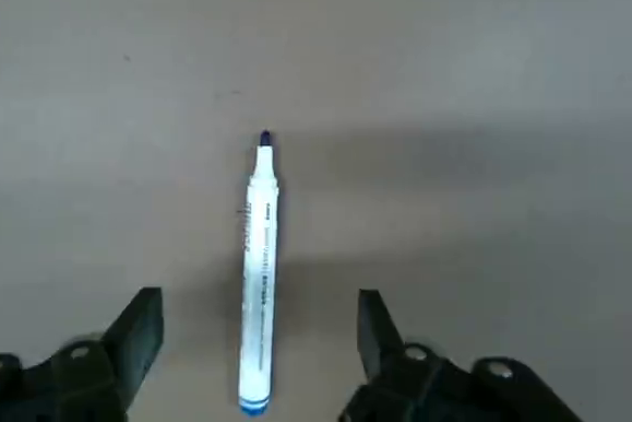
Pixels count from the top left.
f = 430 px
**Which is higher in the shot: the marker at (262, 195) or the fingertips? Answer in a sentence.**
In the shot, the marker at (262, 195) appears higher than the fingertips.

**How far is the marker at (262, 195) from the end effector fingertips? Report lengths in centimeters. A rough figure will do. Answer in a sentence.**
From the end effector fingertips to the marker it is 6 centimeters.

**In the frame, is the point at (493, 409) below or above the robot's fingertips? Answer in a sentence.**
The point at (493, 409) appears below the robot's fingertips in the frame.

